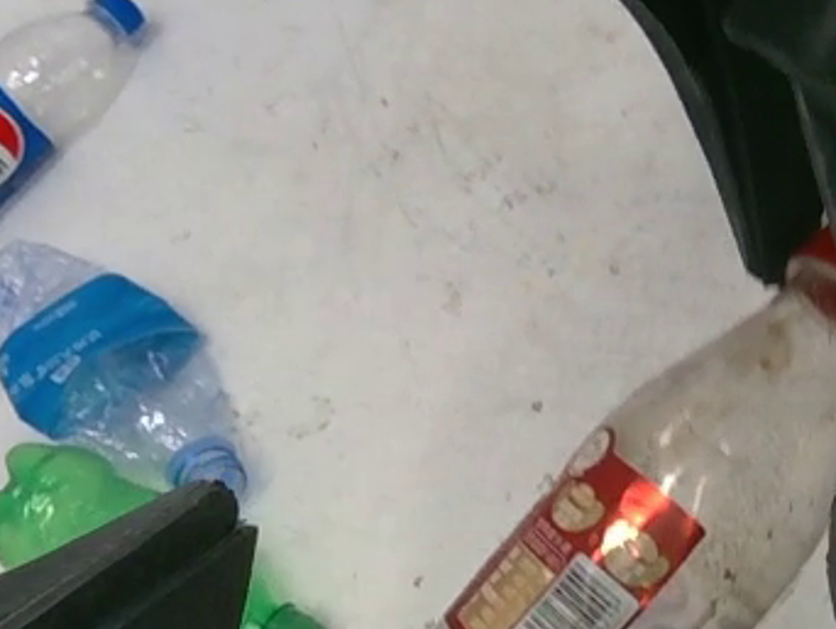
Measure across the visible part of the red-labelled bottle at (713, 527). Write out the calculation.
True size ~ 5.6 cm
Endpoints: (600, 428), (785, 591)
Size in pixels = sqrt((785 - 600)**2 + (591 - 428)**2) = 247 px
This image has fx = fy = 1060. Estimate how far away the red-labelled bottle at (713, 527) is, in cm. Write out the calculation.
Depth = focal length * true size / size in pixels = 1060 * 5.6 / 247 = 24.0 cm
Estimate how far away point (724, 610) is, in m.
0.232
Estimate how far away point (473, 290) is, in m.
0.519
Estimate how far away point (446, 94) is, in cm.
58.3
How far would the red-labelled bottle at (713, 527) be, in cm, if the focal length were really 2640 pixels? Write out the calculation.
Depth = focal length * true size / size in pixels = 2640 * 5.6 / 247 = 59.9 cm
